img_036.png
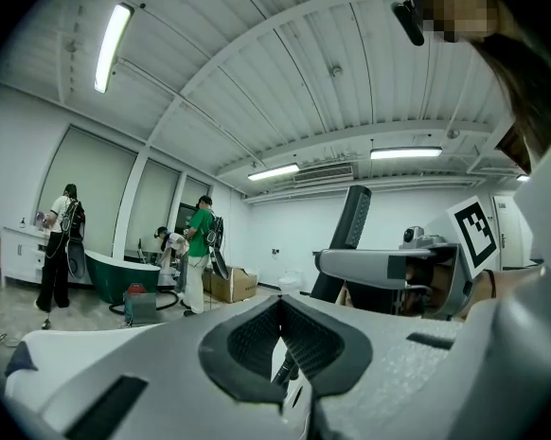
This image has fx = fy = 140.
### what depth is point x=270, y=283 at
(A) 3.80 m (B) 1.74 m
A

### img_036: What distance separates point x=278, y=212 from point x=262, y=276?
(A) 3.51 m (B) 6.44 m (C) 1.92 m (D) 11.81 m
C

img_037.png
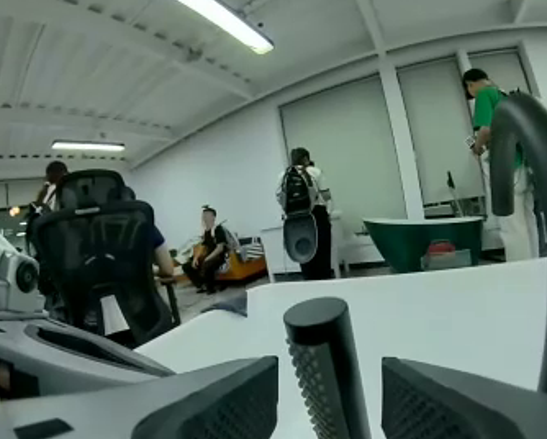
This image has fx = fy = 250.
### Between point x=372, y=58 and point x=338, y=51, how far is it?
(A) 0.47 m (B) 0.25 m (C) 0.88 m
A

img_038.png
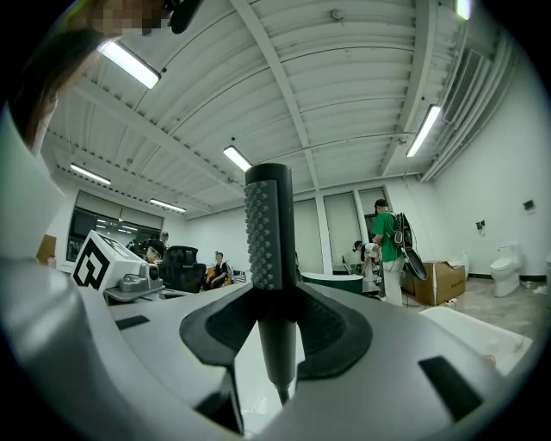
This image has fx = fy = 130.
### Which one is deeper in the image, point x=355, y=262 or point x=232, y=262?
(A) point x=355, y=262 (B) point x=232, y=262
B

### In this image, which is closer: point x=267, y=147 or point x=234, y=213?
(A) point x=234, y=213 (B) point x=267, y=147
B

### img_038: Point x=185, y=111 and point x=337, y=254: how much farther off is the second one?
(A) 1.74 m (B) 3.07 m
A

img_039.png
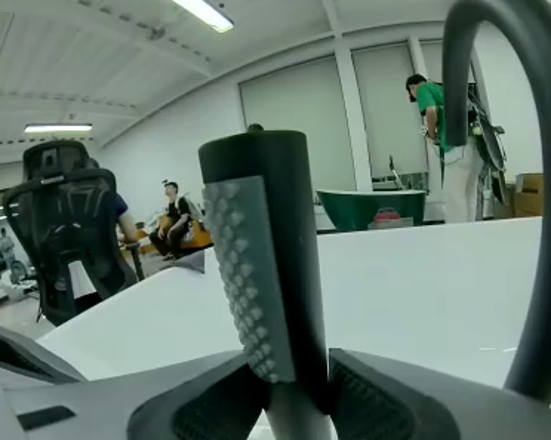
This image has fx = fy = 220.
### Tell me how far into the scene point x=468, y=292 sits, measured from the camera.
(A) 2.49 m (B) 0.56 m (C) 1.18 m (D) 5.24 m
B

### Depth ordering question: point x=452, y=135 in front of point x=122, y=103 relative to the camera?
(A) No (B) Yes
B

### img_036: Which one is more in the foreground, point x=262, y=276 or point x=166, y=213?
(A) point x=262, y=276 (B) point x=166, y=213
B

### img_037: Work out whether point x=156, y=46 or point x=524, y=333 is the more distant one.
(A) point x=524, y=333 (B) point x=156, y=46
B

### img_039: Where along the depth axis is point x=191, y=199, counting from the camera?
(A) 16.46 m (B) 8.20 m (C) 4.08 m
C

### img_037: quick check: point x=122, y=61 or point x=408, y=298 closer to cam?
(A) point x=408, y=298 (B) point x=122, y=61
A

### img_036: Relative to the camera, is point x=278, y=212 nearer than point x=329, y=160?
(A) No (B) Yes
A

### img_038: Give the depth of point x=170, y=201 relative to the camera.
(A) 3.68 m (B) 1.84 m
A

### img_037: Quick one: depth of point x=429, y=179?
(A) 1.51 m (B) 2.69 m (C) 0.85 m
B

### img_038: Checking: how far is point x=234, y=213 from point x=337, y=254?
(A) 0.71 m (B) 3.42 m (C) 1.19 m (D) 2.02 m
B

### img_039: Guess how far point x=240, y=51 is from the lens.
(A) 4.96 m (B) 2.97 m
B

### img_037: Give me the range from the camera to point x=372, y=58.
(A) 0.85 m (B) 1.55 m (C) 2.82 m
C

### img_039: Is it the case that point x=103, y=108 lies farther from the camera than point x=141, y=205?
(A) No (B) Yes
A

